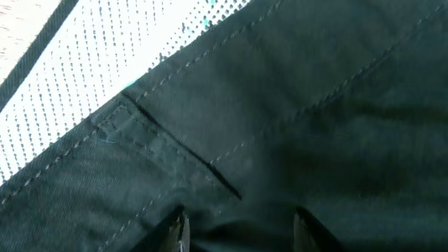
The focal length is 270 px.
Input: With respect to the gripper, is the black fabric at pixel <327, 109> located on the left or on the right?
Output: Right.
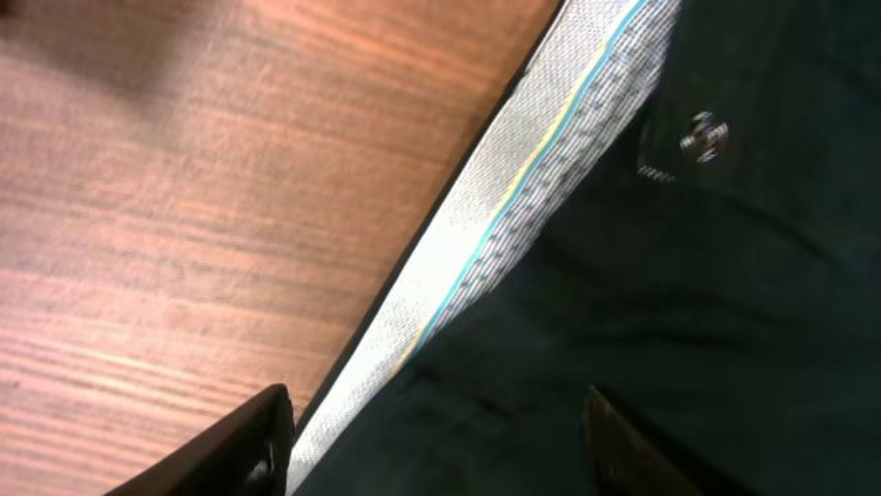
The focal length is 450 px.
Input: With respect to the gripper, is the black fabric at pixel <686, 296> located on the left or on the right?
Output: Right.
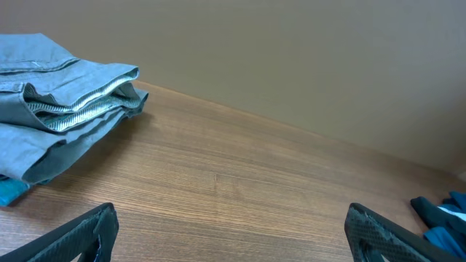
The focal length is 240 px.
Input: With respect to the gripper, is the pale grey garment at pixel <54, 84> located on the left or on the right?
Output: Left.
